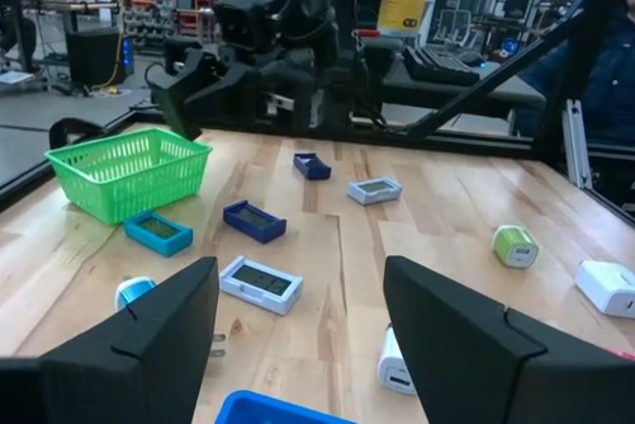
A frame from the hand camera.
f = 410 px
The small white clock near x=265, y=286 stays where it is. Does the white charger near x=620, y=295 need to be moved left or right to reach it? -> left
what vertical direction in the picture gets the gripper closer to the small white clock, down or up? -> down
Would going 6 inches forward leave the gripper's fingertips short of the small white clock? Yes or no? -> yes
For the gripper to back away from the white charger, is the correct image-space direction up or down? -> up
